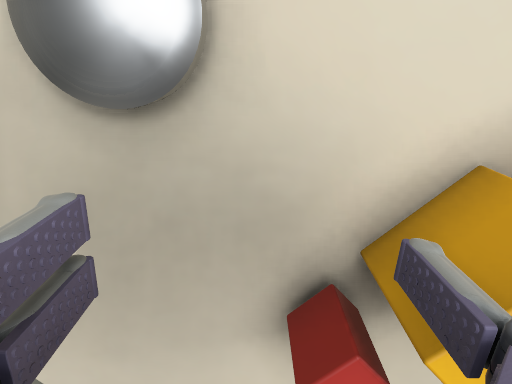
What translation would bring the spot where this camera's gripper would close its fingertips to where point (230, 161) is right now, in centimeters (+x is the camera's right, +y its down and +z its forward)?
(-1.2, -4.2, 6.7)

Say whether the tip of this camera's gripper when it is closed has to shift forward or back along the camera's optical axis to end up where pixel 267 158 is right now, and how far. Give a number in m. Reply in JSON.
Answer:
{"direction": "forward", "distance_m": 0.067}

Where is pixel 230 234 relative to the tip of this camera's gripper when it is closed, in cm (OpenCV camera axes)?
(-1.3, 0.4, 8.4)

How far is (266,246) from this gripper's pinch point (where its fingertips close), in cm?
8.9

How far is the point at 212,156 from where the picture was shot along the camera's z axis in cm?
19.7

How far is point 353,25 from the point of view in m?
0.173

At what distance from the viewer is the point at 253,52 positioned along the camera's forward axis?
0.177m

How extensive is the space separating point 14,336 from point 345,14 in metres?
0.191

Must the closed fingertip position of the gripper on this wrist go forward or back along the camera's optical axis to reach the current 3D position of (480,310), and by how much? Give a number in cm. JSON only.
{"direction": "back", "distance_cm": 4.0}

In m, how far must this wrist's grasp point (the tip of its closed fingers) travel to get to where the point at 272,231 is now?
0.085

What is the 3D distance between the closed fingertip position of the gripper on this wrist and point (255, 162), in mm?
79

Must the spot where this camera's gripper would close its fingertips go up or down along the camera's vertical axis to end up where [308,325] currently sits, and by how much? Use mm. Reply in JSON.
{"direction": "down", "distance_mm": 57}

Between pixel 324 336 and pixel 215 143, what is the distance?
0.126 metres

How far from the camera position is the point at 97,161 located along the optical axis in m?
0.197

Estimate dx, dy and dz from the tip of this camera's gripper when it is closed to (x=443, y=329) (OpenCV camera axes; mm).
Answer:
(61, 18, -29)

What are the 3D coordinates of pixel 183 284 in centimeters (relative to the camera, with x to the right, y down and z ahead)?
(-5.0, 6.4, 22.8)

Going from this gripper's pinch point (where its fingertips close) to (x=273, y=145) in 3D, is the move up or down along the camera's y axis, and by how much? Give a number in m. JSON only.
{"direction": "up", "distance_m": 0.051}

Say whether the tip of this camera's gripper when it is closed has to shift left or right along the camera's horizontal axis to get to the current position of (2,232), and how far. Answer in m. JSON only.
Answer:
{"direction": "left", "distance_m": 0.065}

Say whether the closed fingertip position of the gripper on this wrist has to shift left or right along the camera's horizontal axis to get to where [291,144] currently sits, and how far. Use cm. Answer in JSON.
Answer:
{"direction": "right", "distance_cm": 2.5}

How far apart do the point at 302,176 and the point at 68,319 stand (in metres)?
0.138
